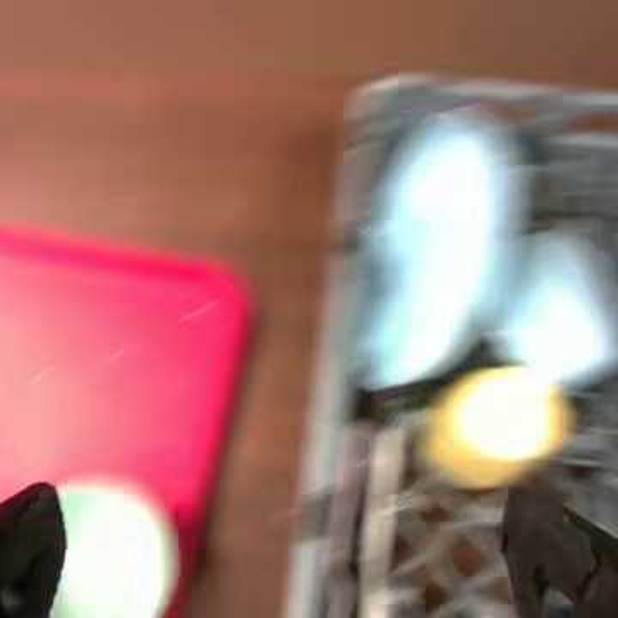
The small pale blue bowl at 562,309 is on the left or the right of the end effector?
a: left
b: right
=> b
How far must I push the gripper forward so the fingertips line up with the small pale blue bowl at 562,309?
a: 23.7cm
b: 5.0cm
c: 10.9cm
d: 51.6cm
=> a
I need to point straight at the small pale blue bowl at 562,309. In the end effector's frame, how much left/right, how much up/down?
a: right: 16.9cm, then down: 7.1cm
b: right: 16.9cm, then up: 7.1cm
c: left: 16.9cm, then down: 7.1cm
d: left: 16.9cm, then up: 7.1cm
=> a
